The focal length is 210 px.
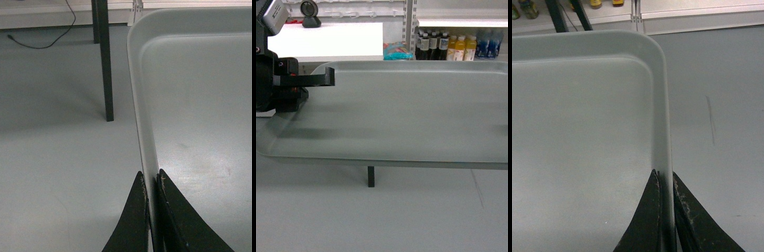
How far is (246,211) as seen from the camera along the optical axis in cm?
10.2

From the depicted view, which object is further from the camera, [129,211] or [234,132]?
[234,132]

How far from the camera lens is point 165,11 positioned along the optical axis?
0.456ft

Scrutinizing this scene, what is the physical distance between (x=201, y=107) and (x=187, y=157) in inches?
1.30

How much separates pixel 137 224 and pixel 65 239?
0.88 m

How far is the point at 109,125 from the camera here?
1062 millimetres

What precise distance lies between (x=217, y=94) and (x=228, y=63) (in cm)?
2.8

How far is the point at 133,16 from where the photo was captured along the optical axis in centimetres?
135.8

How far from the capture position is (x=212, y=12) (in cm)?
13.9

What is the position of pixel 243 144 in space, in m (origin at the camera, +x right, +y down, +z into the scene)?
(0.061, 0.010, 0.109)

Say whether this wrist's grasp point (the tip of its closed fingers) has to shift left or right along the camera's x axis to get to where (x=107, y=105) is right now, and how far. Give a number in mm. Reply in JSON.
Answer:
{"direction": "left", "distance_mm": 96}

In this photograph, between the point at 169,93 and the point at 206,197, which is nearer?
the point at 206,197

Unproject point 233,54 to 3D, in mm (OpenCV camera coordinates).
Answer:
(73, -48, 142)

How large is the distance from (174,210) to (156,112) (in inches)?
2.35

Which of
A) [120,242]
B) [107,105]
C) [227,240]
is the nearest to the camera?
[120,242]

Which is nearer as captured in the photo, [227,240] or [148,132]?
[227,240]

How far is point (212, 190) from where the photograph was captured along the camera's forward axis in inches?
3.86

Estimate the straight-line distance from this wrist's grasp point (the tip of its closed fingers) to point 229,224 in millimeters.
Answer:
47

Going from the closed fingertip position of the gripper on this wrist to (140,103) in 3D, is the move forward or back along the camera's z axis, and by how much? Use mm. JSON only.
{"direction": "forward", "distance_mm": 21}

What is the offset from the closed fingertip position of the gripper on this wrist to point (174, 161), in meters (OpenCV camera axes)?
(0.014, -0.006, 0.005)

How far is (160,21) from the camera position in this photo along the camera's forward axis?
5.53 inches

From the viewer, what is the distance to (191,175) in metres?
0.10

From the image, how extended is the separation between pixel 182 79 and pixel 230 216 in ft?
0.26

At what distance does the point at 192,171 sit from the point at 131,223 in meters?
0.05

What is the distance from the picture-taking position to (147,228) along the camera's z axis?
73 millimetres

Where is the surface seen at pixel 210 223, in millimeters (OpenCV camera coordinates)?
(37, 43, 90)

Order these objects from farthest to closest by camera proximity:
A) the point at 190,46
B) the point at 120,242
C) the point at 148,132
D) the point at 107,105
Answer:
the point at 107,105, the point at 190,46, the point at 148,132, the point at 120,242
